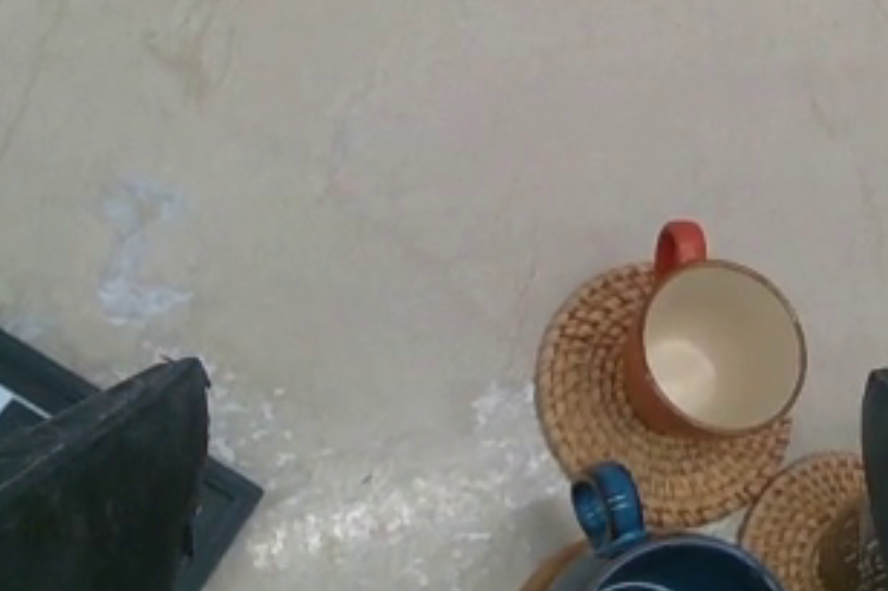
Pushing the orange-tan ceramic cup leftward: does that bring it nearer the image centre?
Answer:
yes
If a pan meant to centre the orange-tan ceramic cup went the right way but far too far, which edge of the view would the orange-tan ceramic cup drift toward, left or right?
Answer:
left
